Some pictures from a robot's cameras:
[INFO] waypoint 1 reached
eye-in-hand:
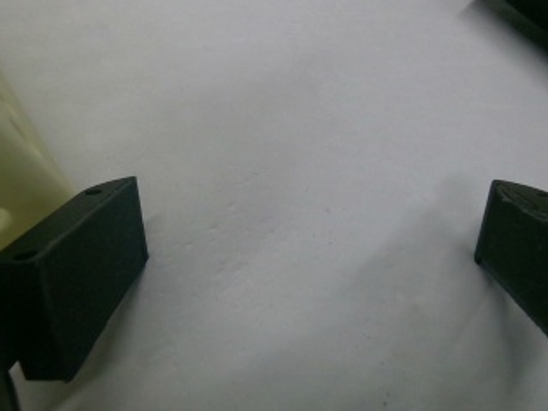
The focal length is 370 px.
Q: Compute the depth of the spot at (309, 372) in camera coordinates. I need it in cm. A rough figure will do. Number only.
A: 9
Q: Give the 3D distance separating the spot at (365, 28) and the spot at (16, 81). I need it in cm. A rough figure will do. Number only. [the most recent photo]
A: 12
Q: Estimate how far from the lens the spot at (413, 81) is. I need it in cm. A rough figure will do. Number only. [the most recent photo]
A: 12
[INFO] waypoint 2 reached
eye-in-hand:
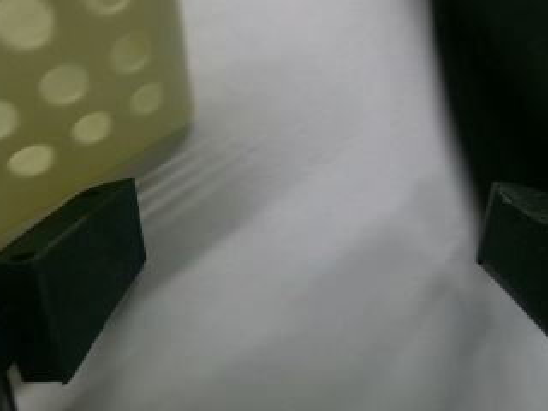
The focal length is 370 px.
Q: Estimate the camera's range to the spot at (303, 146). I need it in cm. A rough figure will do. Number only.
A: 12
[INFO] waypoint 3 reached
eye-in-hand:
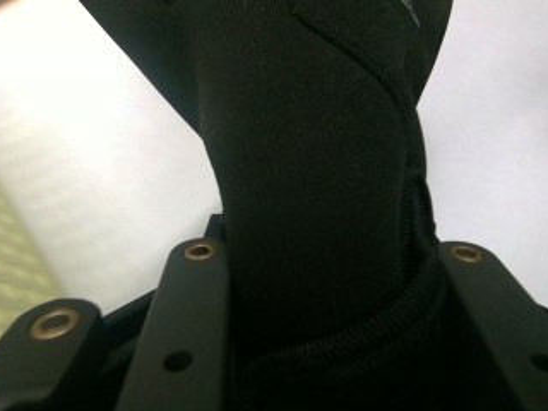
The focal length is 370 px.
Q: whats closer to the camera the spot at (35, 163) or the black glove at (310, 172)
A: black glove at (310, 172)
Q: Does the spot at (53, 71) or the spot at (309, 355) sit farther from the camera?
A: spot at (53, 71)
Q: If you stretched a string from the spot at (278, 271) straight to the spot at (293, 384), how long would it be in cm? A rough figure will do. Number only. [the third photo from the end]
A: 3
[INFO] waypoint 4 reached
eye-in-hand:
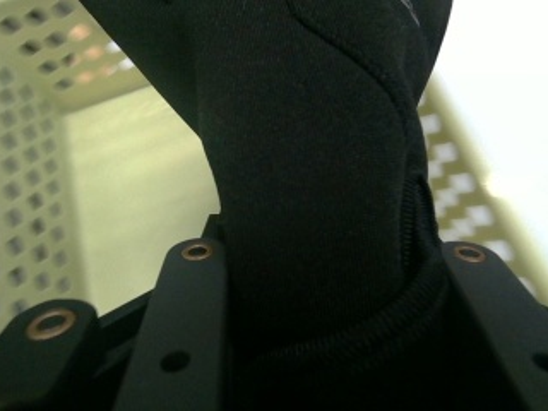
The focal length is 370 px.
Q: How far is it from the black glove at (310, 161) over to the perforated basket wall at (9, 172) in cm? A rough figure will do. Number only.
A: 19
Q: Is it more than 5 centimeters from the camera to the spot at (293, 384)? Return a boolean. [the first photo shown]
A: true
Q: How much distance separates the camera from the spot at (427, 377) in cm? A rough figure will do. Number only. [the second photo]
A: 9
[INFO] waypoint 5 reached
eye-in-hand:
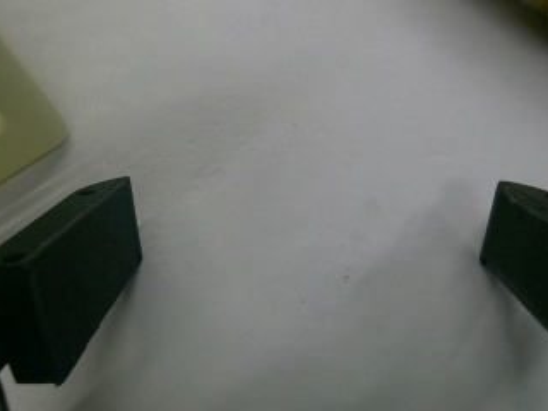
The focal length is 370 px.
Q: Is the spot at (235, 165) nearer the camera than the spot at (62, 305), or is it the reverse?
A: spot at (62, 305)
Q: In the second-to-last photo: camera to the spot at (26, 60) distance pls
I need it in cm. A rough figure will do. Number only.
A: 23
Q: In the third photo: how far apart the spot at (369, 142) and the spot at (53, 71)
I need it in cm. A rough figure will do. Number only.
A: 29
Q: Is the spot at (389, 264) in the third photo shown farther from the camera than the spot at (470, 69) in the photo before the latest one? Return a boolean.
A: false
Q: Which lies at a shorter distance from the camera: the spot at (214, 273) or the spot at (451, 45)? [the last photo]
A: spot at (214, 273)
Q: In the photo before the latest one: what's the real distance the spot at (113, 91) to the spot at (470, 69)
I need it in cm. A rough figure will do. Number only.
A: 25
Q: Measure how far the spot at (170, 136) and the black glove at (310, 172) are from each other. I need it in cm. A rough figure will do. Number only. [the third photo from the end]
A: 20
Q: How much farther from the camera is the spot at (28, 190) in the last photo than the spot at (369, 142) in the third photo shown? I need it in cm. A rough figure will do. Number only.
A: 4
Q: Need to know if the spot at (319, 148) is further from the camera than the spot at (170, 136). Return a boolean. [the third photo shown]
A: false
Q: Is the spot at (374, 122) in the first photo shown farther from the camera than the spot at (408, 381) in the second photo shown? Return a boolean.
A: true
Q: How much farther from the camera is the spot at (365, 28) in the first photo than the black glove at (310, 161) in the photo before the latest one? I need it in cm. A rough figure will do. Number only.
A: 7
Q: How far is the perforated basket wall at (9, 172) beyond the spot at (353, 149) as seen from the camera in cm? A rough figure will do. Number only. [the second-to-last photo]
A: 13
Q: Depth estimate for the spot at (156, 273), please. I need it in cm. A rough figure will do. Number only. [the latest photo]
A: 10
